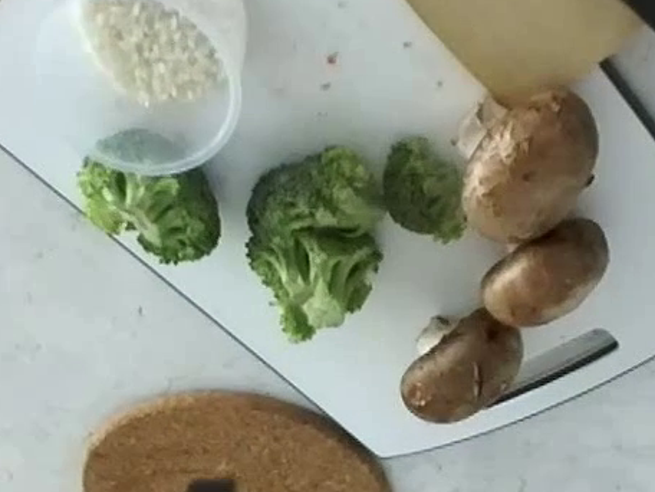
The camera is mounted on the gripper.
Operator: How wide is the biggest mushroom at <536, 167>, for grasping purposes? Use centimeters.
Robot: 4.8 cm
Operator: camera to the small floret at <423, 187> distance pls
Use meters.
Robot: 0.407 m
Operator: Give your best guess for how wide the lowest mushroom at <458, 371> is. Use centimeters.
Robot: 4.1 cm
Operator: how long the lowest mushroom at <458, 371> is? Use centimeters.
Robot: 5.8 cm
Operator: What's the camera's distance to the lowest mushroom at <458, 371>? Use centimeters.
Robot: 45.2 cm
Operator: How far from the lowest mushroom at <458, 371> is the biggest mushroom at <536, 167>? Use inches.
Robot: 4.3 in
